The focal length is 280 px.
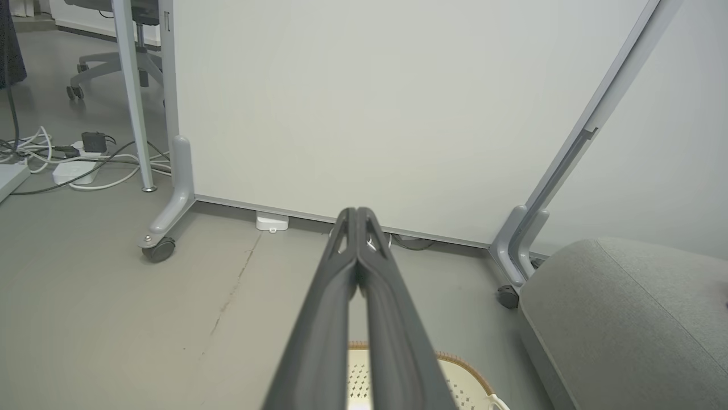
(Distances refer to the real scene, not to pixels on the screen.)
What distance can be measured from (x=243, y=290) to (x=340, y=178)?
14.40 inches

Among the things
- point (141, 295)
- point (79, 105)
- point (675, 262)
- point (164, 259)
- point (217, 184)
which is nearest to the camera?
point (675, 262)

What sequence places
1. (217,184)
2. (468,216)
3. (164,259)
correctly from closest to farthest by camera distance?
(164,259), (217,184), (468,216)

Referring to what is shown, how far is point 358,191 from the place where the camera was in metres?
0.784

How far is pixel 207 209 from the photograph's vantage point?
84.3 centimetres

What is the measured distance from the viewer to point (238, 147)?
0.705m

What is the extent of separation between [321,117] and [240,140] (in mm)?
214

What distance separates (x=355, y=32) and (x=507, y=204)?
627mm

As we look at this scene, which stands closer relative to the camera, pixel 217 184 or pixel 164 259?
pixel 164 259

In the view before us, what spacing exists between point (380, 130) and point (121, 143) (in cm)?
109.6

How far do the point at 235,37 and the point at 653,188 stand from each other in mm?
1203

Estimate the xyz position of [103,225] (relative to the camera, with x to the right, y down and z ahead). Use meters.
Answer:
(-0.681, 0.075, 0.700)

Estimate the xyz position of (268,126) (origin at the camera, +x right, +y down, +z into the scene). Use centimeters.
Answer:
(-23.3, -17.2, 67.9)

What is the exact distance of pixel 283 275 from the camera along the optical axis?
710mm

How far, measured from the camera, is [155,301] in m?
0.574

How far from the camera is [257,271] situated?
0.701 metres

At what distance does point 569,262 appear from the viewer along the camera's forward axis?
564mm

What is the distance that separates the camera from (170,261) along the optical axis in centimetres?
66.4

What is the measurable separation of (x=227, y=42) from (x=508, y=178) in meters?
0.773

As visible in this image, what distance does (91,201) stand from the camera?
759 mm

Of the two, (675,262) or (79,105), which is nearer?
(675,262)

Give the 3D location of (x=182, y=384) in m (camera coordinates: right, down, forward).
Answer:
(-0.314, 0.324, 0.464)

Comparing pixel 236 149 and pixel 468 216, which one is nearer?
pixel 236 149
